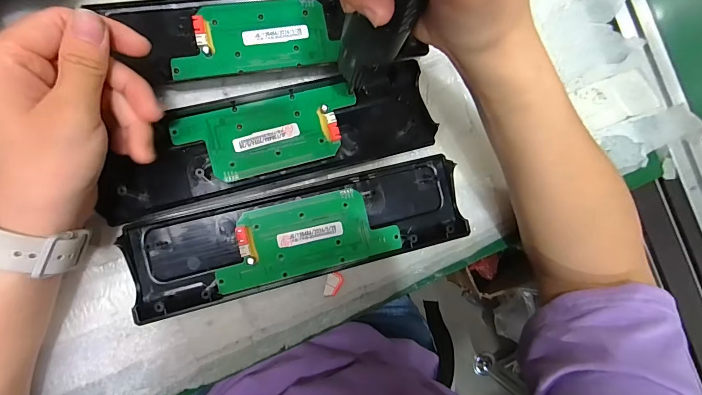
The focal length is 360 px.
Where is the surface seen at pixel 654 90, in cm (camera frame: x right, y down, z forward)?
(28.0, -9.8, 32.9)

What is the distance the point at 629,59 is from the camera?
0.326 meters

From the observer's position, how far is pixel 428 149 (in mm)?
297

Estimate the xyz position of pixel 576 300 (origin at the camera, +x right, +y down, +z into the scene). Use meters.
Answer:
(0.159, 0.073, 0.251)

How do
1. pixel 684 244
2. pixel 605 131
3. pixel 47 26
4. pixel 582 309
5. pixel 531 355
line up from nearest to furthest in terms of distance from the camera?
pixel 47 26
pixel 582 309
pixel 531 355
pixel 605 131
pixel 684 244

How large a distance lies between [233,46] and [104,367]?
24.3cm

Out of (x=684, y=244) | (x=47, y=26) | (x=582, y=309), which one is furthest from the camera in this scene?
(x=684, y=244)

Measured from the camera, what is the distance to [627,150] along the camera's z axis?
1.083 feet

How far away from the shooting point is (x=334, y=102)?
0.908 feet

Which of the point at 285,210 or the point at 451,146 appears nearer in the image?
the point at 285,210

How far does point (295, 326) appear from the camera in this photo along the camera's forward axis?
27.9cm

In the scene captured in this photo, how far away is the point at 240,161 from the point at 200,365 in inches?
6.08

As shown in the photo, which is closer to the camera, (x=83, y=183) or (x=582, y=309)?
(x=83, y=183)

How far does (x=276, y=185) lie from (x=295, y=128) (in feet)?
0.148

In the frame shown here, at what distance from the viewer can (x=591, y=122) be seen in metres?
0.325

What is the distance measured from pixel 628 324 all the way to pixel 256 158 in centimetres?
27.2

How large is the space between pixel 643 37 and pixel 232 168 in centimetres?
39.4

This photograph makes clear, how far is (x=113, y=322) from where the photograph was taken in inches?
9.94

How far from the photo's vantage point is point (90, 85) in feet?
0.606

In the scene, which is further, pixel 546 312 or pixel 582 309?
pixel 546 312

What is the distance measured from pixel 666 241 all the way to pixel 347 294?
35.3 centimetres

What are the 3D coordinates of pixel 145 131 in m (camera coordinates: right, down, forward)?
(-0.124, -0.040, 0.215)

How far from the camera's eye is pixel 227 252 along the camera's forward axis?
26.4 centimetres
